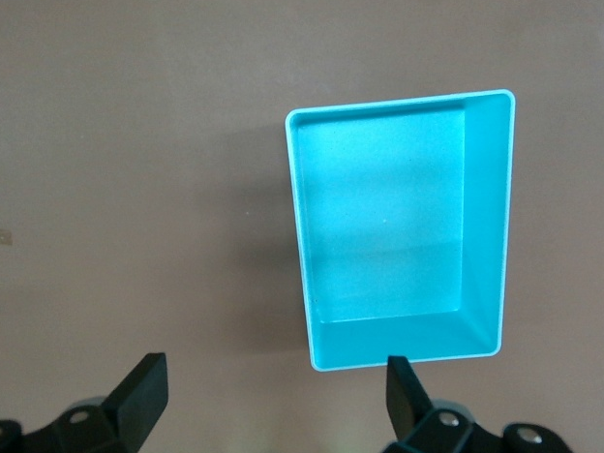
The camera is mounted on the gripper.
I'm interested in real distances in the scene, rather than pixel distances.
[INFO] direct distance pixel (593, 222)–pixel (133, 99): 65.1 centimetres.
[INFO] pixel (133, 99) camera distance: 47.8 centimetres.
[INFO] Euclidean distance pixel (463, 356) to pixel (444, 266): 13.0 centimetres.
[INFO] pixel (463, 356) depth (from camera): 46.4 centimetres.
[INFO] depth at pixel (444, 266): 54.1 centimetres.
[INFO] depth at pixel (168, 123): 48.6 centimetres.
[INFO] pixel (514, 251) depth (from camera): 53.5 centimetres.
